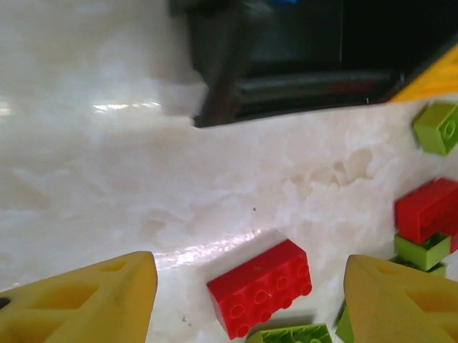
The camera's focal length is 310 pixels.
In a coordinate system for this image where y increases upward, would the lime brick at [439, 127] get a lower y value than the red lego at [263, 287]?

no

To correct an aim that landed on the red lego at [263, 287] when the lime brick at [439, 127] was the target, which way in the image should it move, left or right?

right

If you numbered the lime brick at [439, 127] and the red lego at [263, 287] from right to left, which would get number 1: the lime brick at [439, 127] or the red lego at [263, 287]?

the lime brick

